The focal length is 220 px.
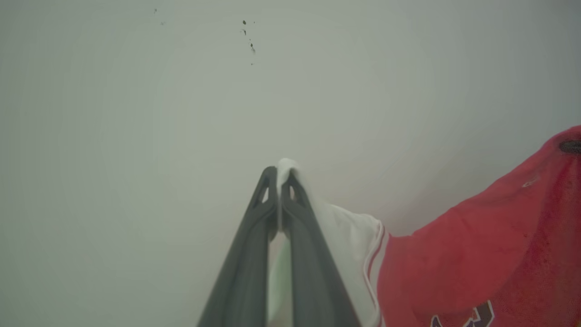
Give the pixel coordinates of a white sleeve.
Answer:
(345, 236)

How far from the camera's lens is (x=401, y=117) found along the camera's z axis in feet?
0.995

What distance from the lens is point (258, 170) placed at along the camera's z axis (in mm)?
276

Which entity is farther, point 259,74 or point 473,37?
point 473,37

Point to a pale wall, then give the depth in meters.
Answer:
(181, 91), 0.254 meters

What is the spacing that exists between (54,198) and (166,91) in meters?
0.175

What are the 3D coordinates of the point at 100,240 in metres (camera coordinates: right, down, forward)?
(-0.224, 0.099, 0.251)

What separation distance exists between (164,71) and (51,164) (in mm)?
162

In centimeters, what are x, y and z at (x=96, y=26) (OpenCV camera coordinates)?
(-24.3, -16.3, 26.3)

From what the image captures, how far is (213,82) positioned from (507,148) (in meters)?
0.458

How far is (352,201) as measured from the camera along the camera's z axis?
30.6 cm

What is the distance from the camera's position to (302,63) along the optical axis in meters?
0.271

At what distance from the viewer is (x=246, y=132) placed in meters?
0.267

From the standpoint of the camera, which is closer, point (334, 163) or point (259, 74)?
point (259, 74)

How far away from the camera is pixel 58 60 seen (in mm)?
258

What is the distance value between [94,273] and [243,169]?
22.0 centimetres

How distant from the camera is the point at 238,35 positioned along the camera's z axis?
301 mm

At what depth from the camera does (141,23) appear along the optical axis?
27.4 cm
